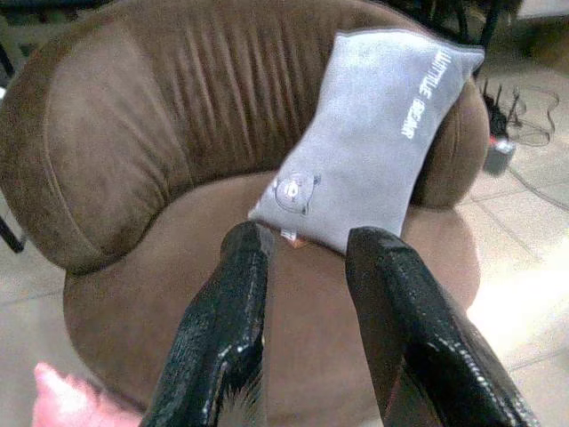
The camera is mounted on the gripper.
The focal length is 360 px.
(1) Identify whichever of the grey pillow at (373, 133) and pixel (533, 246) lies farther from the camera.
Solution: Pixel (533, 246)
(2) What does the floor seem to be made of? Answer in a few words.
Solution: Pale tiles
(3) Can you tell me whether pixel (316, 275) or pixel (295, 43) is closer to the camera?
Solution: Pixel (316, 275)
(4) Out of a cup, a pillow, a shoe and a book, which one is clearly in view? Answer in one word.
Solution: Pillow
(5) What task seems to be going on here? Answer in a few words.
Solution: Handling a cushion on a chair
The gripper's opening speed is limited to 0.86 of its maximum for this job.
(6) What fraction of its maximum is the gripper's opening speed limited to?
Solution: The gripper's opening speed is limited to 0.86 of its maximum.
